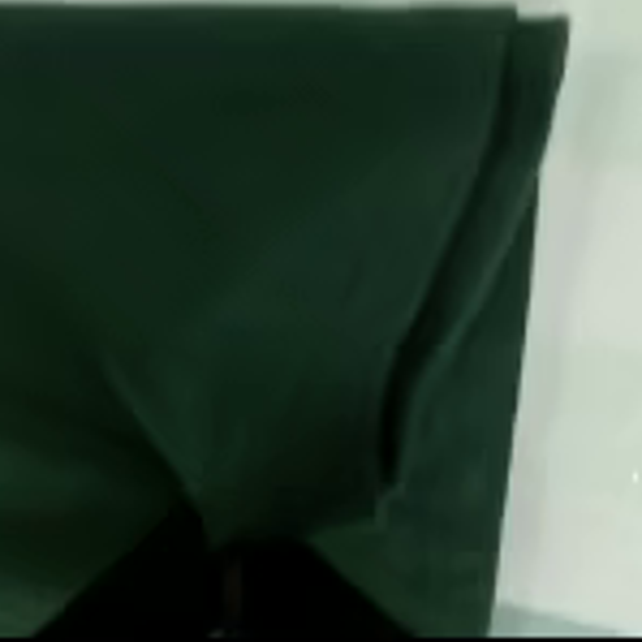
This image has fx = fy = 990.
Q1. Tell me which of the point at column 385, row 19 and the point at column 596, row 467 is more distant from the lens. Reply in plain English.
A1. It's the point at column 596, row 467.

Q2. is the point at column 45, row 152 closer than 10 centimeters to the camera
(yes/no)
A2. No

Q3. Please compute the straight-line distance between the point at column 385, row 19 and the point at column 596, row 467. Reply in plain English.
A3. Around 11.4 centimeters, point to point.

